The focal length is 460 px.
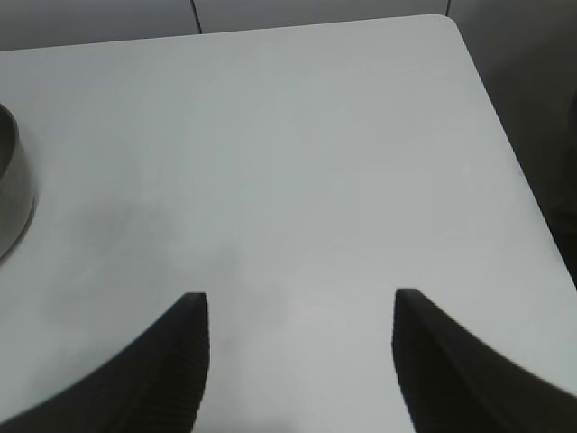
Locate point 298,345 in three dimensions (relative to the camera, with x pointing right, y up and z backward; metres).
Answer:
(0.005, -0.097, -0.322)

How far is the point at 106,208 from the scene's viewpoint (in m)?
0.406

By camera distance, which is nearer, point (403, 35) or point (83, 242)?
point (83, 242)

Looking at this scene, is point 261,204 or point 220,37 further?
point 220,37

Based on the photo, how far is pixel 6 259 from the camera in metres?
0.379

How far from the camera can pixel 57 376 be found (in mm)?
316

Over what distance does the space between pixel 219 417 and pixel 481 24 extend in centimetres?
59.8

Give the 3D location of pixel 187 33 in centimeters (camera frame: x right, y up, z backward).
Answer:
(-14.1, 23.5, -63.2)

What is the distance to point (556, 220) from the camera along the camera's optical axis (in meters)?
0.403

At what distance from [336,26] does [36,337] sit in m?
0.464

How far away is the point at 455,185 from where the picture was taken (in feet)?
1.333

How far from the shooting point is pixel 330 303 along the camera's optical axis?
34.1 cm

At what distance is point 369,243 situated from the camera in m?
0.372

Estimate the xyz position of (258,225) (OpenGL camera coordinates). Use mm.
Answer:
(-28, -16, -387)

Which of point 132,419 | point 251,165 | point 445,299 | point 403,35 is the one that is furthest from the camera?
point 403,35

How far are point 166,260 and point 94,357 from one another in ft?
0.282

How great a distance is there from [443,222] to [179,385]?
1.060ft

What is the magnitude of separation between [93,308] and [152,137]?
0.183 m

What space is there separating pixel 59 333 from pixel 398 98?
0.376m

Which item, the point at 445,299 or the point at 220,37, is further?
the point at 220,37

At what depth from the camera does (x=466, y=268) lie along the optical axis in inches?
13.96

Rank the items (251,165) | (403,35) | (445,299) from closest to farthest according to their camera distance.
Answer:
(445,299)
(251,165)
(403,35)

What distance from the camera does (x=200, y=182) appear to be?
0.421 m
